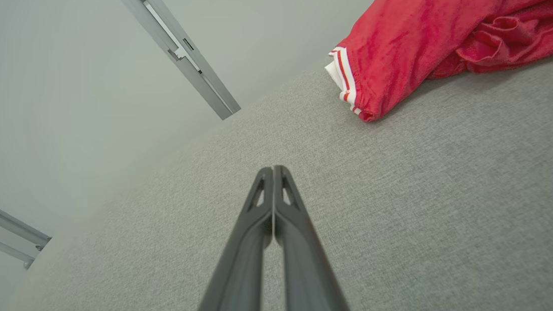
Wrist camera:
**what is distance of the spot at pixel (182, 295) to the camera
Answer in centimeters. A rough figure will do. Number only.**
22

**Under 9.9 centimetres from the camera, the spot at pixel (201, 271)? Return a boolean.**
false

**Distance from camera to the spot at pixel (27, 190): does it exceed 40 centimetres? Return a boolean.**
true

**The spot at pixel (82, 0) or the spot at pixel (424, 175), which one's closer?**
spot at pixel (424, 175)

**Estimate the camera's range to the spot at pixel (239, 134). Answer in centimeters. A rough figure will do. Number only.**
38

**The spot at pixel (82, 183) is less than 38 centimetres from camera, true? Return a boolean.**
false

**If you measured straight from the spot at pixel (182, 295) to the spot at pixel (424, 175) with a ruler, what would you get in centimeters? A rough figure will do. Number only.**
23

